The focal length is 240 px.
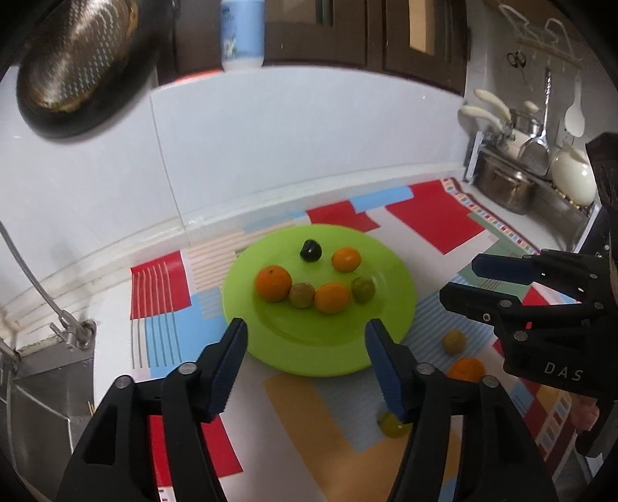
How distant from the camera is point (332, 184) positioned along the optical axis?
0.39 meters

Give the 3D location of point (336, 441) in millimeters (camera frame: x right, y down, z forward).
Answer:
(25, 150, 156)

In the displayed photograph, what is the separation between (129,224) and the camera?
267mm

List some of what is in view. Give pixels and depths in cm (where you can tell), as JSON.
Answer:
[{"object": "yellow fruit", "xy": [454, 341], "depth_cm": 19.9}, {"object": "green plate", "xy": [270, 331], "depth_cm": 22.6}, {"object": "hanging strainer", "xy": [77, 58]}, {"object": "dark fruit", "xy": [311, 250], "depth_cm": 29.5}, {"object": "bottle", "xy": [243, 34]}, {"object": "green fruit", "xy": [390, 424], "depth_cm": 14.6}]

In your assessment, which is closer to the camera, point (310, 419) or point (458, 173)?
point (310, 419)

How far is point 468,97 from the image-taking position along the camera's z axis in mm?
447

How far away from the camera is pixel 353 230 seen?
0.33 meters

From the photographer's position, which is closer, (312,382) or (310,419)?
(310,419)

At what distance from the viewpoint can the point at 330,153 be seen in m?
0.35

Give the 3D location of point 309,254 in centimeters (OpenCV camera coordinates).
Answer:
(0.4, -0.9, 29.6)

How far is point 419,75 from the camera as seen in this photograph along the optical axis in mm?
373

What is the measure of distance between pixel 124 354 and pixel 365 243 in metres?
0.34

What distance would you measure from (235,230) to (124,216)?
0.17 meters

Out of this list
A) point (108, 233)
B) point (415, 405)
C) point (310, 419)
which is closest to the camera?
point (415, 405)

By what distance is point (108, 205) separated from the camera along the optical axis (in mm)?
232

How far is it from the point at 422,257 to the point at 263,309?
9.24 inches

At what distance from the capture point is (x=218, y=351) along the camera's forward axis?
87mm

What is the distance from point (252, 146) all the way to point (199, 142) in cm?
7.4
